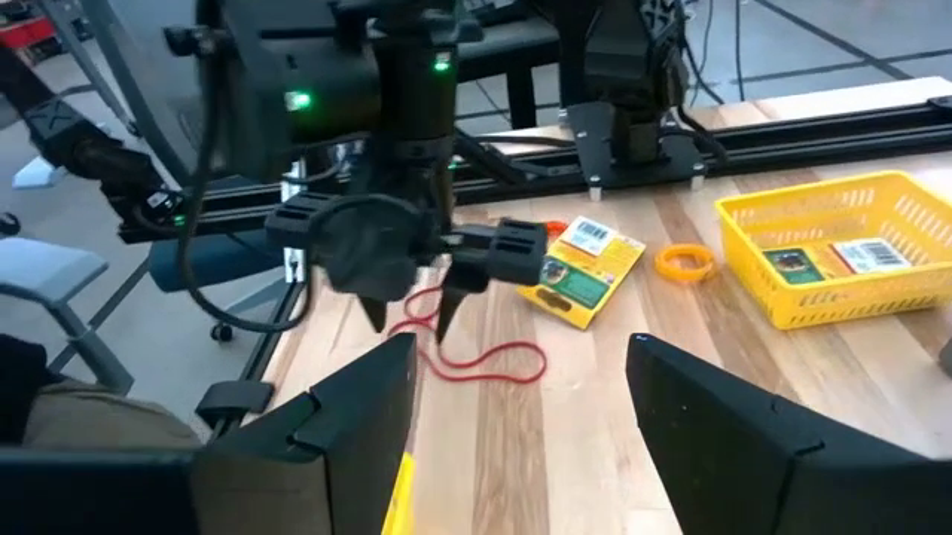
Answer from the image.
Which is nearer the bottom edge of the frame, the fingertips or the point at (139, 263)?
The fingertips are closer to the bottom edge than the point at (139, 263).
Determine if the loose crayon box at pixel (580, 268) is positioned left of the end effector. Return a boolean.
false
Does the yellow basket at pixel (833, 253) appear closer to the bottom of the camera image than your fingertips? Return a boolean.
False.
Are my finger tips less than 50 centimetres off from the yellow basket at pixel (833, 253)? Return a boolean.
true
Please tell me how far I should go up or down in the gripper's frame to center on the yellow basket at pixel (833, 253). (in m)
The up/down offset of the yellow basket at pixel (833, 253) from the tool axis, in the gripper frame, is 0.070 metres down.
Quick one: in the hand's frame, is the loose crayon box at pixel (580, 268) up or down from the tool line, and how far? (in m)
The up/down offset of the loose crayon box at pixel (580, 268) from the tool axis, in the gripper frame, is 0.092 metres down.
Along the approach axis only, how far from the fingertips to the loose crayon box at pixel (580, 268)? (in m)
The axial distance from the jaws to the loose crayon box at pixel (580, 268) is 0.301 metres.
